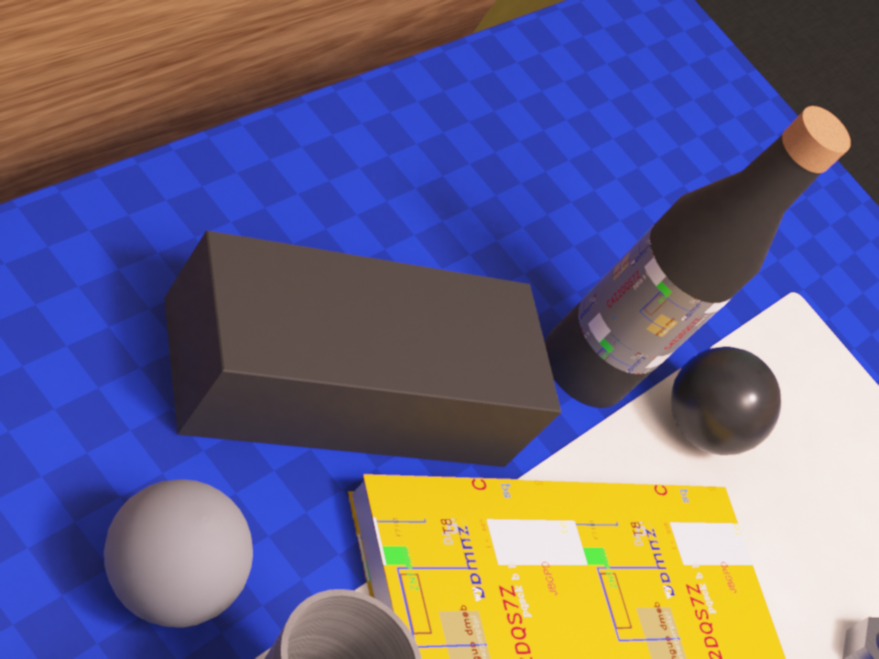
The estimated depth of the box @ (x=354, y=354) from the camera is 31.0 inches.
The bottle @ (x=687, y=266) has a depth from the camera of 33.3 inches.
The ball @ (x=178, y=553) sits 26.7 inches from the camera.
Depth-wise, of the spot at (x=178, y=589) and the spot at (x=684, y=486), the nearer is the spot at (x=178, y=589).
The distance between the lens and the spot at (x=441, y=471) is 33.7 inches.
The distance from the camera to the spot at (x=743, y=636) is 34.2 inches.
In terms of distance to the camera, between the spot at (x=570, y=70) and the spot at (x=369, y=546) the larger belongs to the spot at (x=570, y=70).
